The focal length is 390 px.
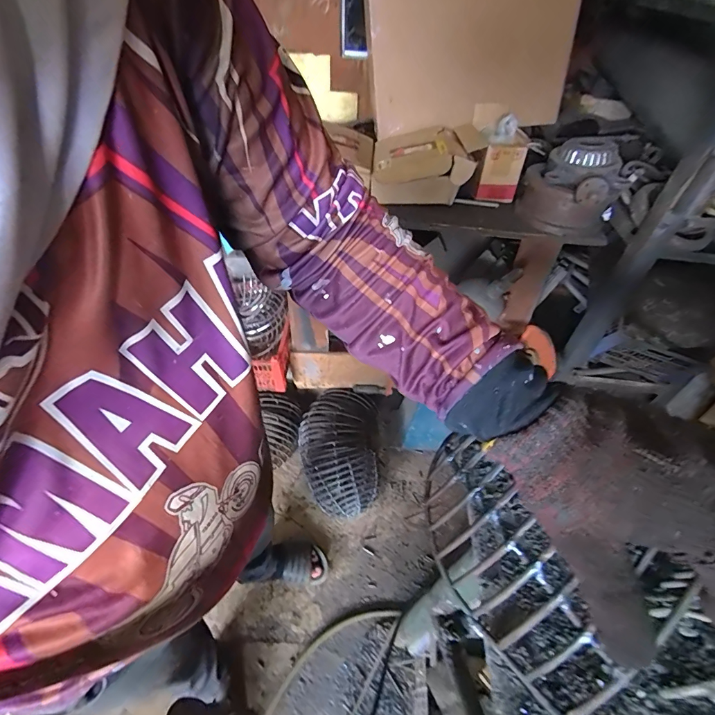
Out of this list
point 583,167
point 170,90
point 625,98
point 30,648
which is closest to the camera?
point 170,90

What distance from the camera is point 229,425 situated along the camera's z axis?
10.45 inches

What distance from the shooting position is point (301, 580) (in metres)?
1.06

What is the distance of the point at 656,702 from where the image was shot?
26.6 centimetres

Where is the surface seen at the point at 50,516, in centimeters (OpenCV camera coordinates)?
(-15.5, 8.0, 19.7)

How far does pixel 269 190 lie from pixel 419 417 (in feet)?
4.00

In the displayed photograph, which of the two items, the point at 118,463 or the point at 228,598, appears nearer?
the point at 118,463

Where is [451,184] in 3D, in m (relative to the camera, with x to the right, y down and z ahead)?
(0.235, -0.433, 0.972)

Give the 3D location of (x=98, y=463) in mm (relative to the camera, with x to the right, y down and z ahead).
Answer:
(-140, 57, 210)

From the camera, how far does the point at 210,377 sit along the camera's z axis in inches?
9.76

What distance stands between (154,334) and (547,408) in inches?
9.02

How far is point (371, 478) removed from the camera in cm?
120.3

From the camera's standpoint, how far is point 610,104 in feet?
4.40

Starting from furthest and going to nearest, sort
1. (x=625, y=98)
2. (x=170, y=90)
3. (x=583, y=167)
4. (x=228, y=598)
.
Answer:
(x=625, y=98)
(x=228, y=598)
(x=583, y=167)
(x=170, y=90)

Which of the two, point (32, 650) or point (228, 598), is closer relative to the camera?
point (32, 650)

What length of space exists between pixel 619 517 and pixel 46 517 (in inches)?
11.69

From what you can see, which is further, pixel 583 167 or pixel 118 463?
pixel 583 167

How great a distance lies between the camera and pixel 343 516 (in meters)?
1.22

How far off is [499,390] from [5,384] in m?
0.24

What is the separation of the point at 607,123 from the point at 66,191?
1.74 m

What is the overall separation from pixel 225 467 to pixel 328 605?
996 mm

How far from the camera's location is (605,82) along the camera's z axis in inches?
53.56

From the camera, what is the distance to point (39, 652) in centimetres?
20.6
